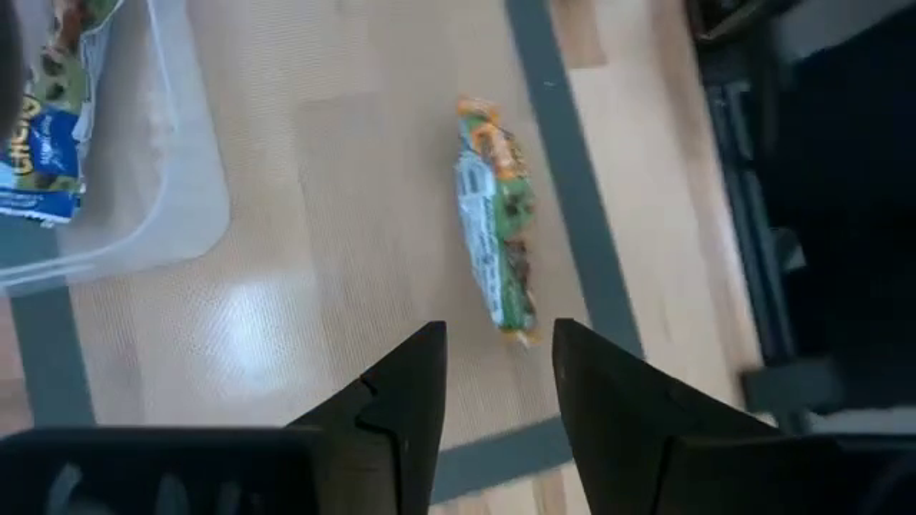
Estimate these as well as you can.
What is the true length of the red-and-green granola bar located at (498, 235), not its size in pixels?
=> It's about 0.114 m long.
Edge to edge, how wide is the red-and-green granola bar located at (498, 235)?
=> Looks like 0.036 m.
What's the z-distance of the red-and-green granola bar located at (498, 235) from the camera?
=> Maybe 0.233 m.
